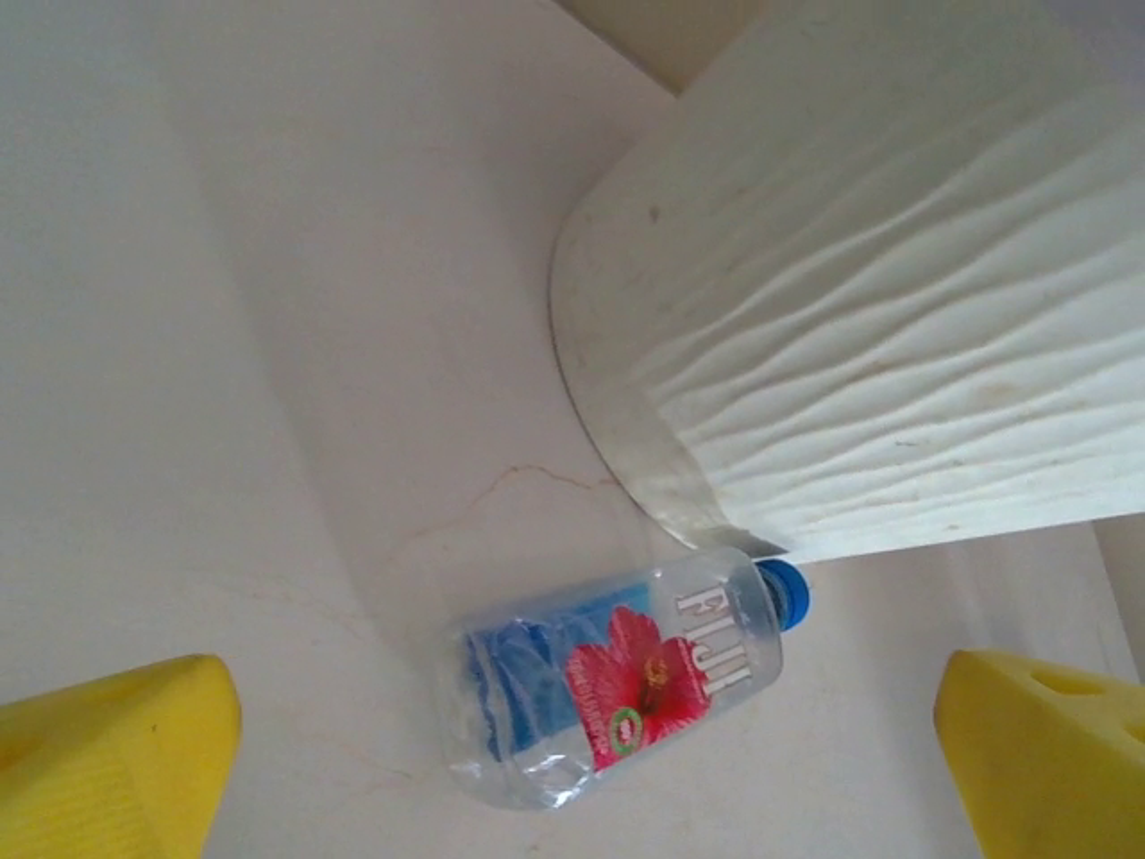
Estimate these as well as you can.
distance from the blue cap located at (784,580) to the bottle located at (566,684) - 0.13 m
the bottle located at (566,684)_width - 0.05 m
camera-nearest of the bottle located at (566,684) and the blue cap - the bottle
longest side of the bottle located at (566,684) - 0.12 m
